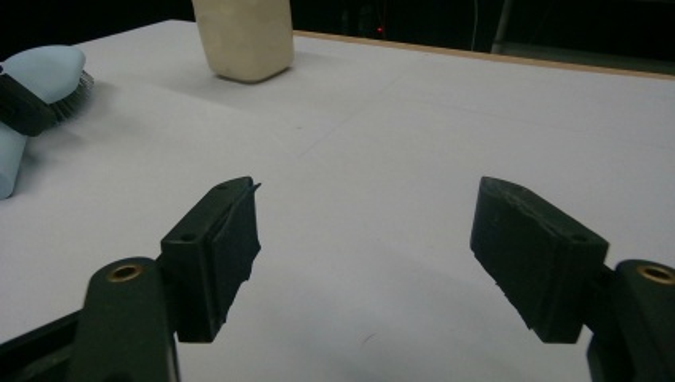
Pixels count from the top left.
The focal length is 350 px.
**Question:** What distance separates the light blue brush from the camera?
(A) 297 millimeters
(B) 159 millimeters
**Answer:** (A) 297 millimeters

